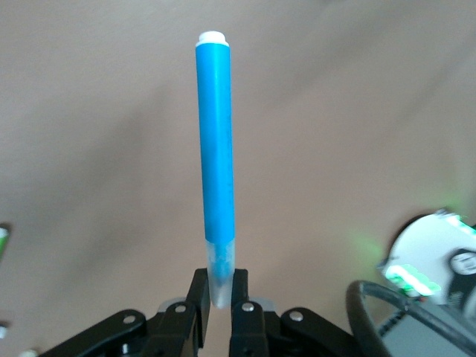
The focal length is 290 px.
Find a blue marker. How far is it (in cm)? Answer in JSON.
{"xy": [213, 76], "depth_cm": 11.7}
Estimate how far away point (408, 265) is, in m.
0.543
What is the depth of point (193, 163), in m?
0.366
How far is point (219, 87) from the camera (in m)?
0.120
